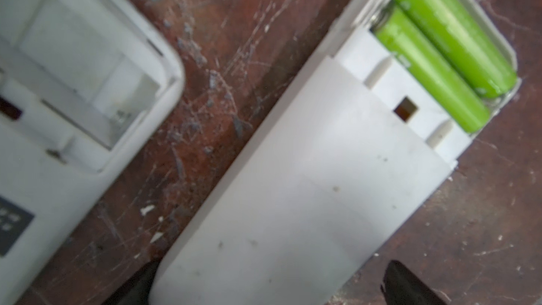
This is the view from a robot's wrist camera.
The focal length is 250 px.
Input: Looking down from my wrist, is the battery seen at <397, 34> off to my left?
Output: nope
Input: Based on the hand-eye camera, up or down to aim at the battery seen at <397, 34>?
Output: up
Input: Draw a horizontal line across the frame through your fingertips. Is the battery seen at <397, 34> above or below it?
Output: above
